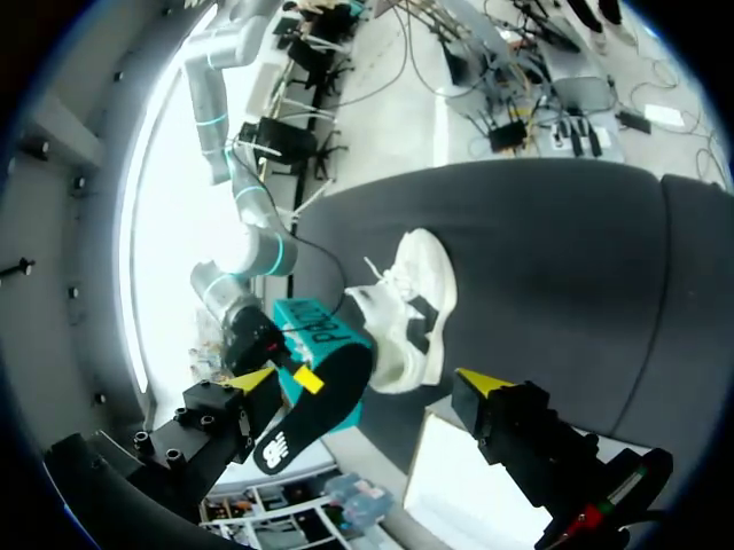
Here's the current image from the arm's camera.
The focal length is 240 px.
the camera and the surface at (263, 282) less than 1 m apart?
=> No
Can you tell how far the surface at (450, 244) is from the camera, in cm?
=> Depth: 39.9 cm.
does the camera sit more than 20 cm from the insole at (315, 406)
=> Yes
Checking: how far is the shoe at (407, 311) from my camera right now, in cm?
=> Somewhere near 37.3 cm.
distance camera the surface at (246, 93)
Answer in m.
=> That's 2.371 m.
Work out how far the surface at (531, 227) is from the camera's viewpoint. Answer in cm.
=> 27.6 cm.
